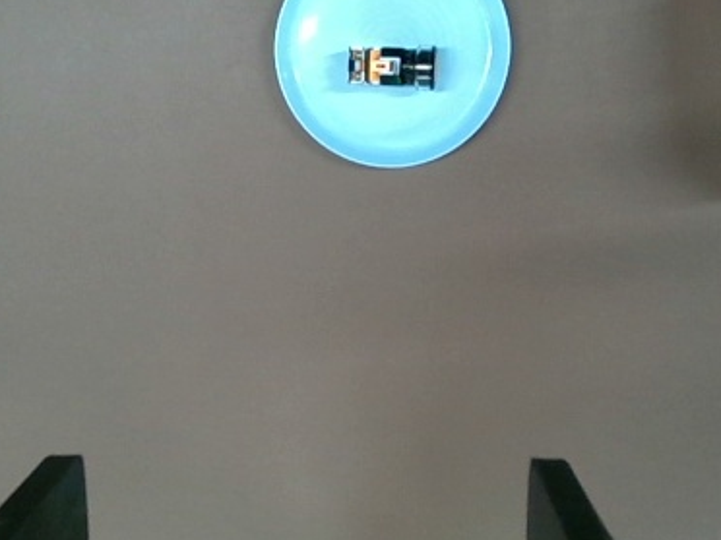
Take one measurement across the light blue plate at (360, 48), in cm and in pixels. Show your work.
Physical size: about 18.5 cm
Opposite edges: (276, 48), (508, 48)
Size in pixels = 508 - 276 = 232 px
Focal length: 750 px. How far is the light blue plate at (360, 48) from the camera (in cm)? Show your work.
Depth = focal length * physical size / size in pixels = 750 * 18.5 / 232 = 59.8 cm
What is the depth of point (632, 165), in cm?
62.1
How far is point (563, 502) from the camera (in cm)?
12.8
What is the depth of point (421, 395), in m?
0.669
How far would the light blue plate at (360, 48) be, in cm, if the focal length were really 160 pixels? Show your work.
Depth = focal length * physical size / size in pixels = 160 * 18.5 / 232 = 12.8 cm
